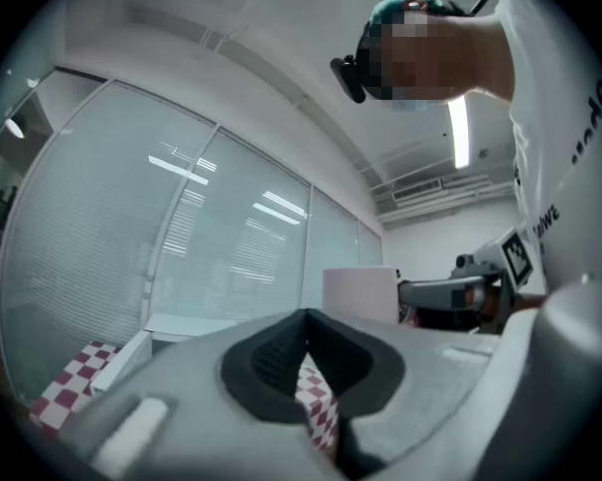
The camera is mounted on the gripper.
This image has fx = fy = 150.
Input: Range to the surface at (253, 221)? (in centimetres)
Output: The surface at (253, 221) sits about 122.9 cm away.
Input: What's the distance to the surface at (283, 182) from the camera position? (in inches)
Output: About 60.8 in.
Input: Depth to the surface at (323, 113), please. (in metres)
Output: Around 2.014 m.
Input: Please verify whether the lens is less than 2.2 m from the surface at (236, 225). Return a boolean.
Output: True
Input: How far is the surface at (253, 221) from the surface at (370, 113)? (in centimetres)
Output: My estimate is 246.4 cm.
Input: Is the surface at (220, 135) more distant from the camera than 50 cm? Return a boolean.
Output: True
